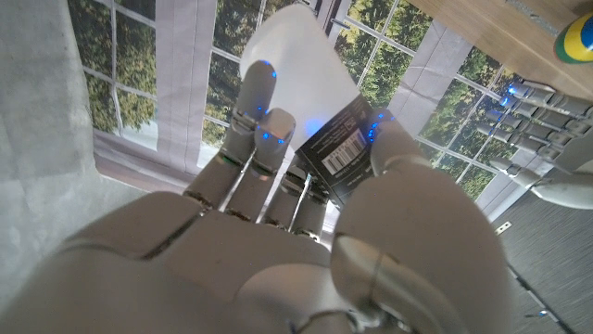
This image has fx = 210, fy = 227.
- For the log: distance between the spot at (139, 164) and the spot at (119, 119) (m)? Digits only.
= 0.162
- Between the spot at (457, 73) and the spot at (84, 151), which is nearer the lens?
= spot at (457, 73)
- Work out how far the spot at (464, 84) is from the spot at (154, 55). Measure in m. Digits only.
= 0.943
- How far would I have to move to get from the spot at (84, 151) to the spot at (516, 245) in a straight line (m)? Digits only.
= 2.482
- What's the camera depth reading for the spot at (464, 84) (m)? Digits only.
= 0.642
- What distance is the spot at (516, 245) from the camera at (m)? Digits only.
= 1.452
